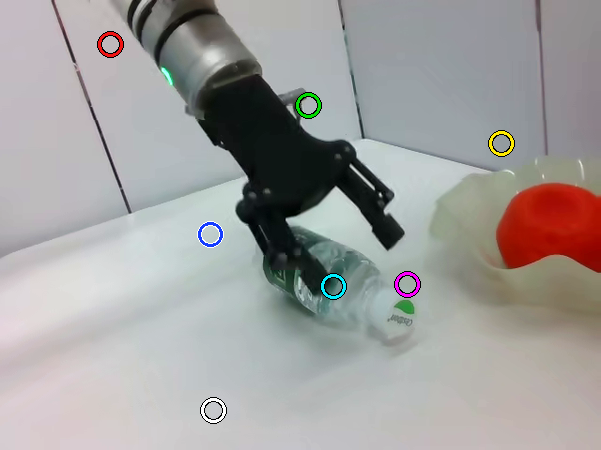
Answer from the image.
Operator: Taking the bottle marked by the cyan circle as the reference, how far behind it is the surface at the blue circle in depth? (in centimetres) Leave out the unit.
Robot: 27.6
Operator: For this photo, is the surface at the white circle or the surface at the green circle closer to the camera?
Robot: surface at the white circle
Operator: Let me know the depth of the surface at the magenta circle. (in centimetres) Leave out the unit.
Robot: 48.9
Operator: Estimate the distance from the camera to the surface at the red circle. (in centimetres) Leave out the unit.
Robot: 77.6
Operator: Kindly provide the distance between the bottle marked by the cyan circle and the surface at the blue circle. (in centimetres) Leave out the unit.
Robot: 31.0
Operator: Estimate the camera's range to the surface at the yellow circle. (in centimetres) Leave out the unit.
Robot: 66.4
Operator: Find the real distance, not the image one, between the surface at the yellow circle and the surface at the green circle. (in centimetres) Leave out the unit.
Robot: 35.0
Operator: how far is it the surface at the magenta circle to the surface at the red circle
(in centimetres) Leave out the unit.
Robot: 54.3
